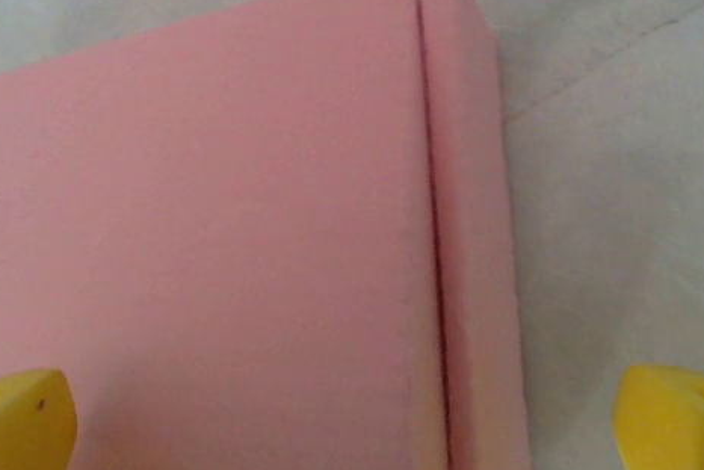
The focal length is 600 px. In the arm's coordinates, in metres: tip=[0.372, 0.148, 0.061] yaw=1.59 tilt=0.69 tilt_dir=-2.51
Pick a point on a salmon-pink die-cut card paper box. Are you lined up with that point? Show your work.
Salmon-pink die-cut card paper box: at (230, 216)
Spot straight below the gripper: (342, 398)
Offset right in the picture: about -0.019 m
Offset up in the picture: about 0.028 m
Picture right, in the arm's axes = (cos(yaw), sin(yaw)) = (cos(1.59), sin(1.59)) = (-0.019, 1.000)
Picture up, in the arm's axes = (-sin(yaw), cos(yaw)) = (-1.000, -0.019)
Move = offset right * picture right + offset up * picture up = -0.019 * (-0.019, 1.000) + 0.028 * (-1.000, -0.019) = (-0.028, -0.020) m
New position = tip + move = (0.372, 0.148) + (-0.028, -0.020) = (0.344, 0.128) m
Distance to move = sqrt((-0.028)^2 + (-0.020)^2) = 0.034 m
Lined up (within 0.02 m)? 0.034 >= 0.02, so no
